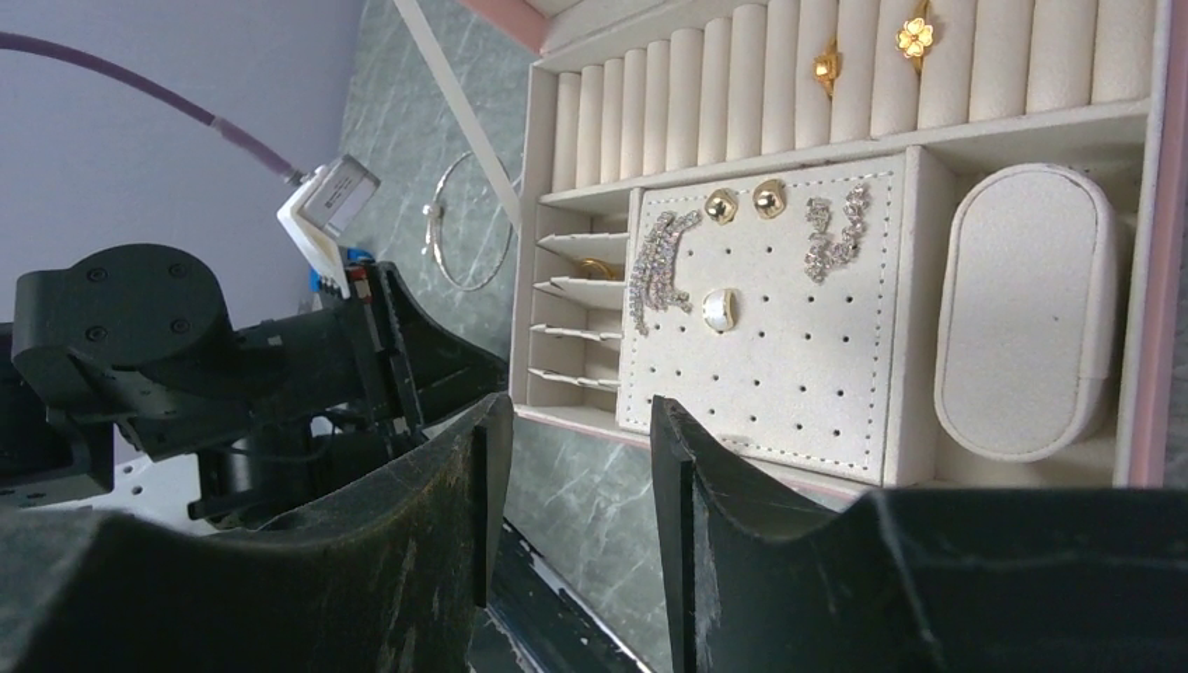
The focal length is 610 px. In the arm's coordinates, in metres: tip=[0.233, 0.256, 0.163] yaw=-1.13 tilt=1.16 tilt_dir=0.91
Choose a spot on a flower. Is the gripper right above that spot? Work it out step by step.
Flower: pixel (918, 31)
Spot straight below the gripper: (753, 404)
Error right in the picture ≈ 0.055 m
Error up in the picture ≈ 0.108 m
Picture right, in the arm's axes = (cos(yaw), sin(yaw)) = (cos(-1.13), sin(-1.13)) = (0.427, -0.904)
Picture up, in the arm's axes = (-sin(yaw), cos(yaw)) = (0.904, 0.427)
Move = error right · picture right + error up · picture up = 0.055 · (0.427, -0.904) + 0.108 · (0.904, 0.427) = (0.121, -0.004) m
Goal = tip + move = (0.233, 0.256) + (0.121, -0.004) = (0.354, 0.252) m
Length of the move = √(0.121² + (-0.004)²) = 0.121 m
Lined up (within 0.02 m)? 0.121 ≥ 0.02, so no
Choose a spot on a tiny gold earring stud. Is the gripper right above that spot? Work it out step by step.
Tiny gold earring stud: pixel (769, 192)
Spot straight below the gripper: (753, 404)
Error right in the picture ≈ 0.007 m
Error up in the picture ≈ 0.071 m
Picture right, in the arm's axes = (cos(yaw), sin(yaw)) = (cos(-1.13), sin(-1.13)) = (0.427, -0.904)
Picture up, in the arm's axes = (-sin(yaw), cos(yaw)) = (0.904, 0.427)
Move = error right · picture right + error up · picture up = 0.007 · (0.427, -0.904) + 0.071 · (0.904, 0.427) = (0.067, 0.024) m
Goal = tip + move = (0.233, 0.256) + (0.067, 0.024) = (0.300, 0.280) m
Length of the move = √(0.067² + 0.024²) = 0.071 m
Lined up (within 0.02 m)? 0.071 ≥ 0.02, so no
